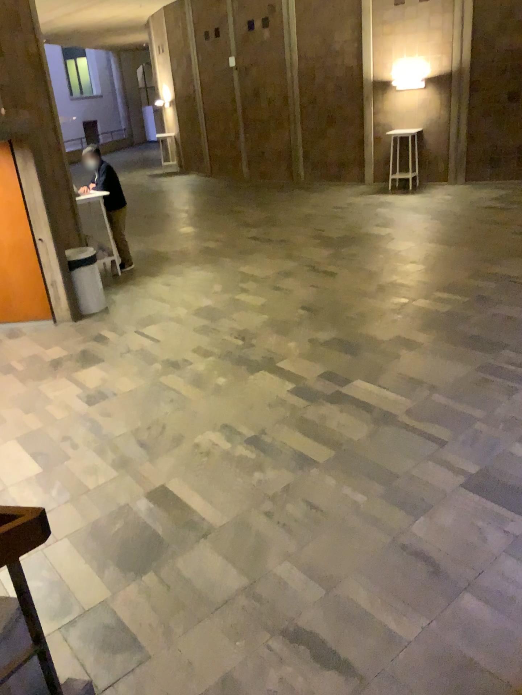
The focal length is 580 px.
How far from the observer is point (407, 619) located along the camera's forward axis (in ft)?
8.70

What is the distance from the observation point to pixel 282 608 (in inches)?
109

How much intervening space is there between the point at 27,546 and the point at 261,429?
238 cm

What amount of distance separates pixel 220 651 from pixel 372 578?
821 millimetres

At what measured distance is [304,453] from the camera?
390cm

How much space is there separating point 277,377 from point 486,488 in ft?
6.60

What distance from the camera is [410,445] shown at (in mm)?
3869

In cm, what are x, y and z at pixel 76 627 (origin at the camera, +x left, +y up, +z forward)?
(87, -137, 275)

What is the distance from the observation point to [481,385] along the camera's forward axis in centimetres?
449

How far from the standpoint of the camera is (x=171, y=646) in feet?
8.63

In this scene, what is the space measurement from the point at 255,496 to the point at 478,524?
1278mm

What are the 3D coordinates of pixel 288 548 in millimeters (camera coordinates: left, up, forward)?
(-153, -1125, 3117)

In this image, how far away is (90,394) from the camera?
4918mm

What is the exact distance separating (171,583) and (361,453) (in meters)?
1.51

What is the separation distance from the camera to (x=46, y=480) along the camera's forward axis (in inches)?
152

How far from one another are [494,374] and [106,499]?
310 centimetres

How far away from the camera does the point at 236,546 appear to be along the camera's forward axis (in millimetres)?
3170

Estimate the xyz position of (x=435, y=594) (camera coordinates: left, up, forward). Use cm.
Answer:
(-84, -122, 276)
